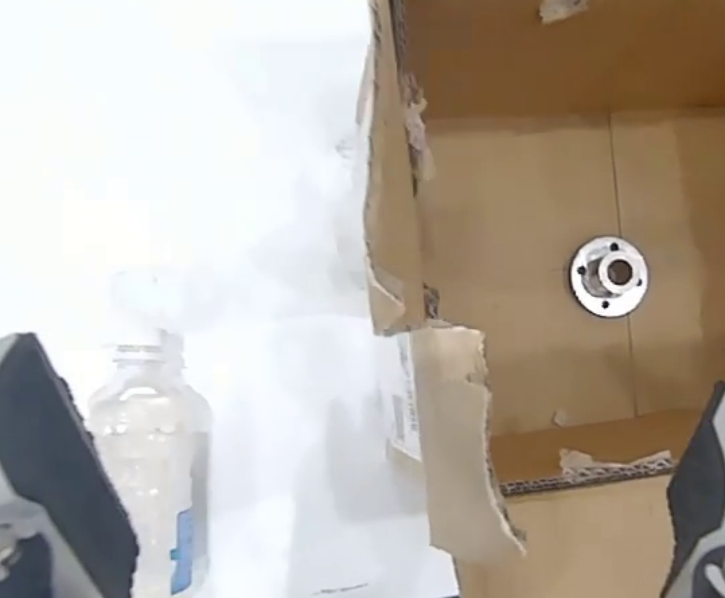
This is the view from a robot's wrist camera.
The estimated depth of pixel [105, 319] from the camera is 404 mm.
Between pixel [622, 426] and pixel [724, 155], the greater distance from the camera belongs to pixel [724, 155].
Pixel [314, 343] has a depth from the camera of 426 mm.
